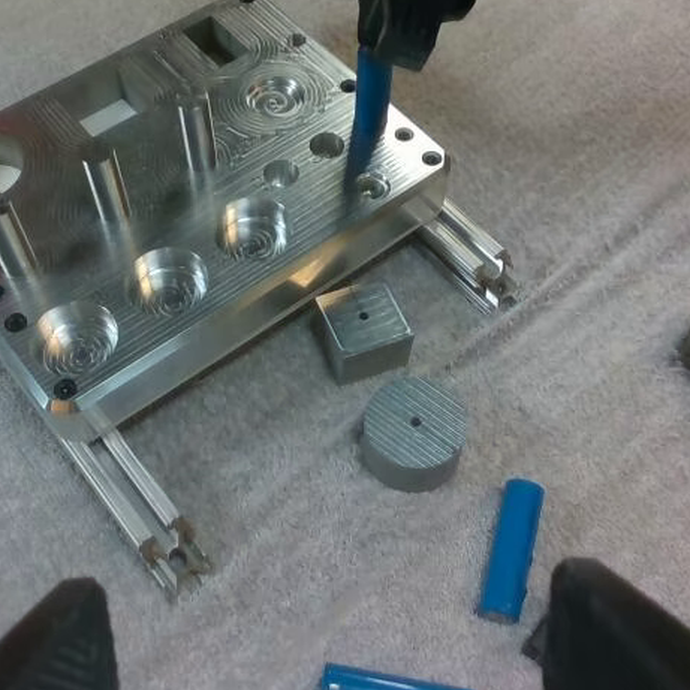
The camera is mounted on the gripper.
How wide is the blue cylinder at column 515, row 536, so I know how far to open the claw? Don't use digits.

Two centimetres.

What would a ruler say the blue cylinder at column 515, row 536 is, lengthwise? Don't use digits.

Seven centimetres.

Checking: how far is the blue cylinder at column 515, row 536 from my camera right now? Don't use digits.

Forty-two centimetres.

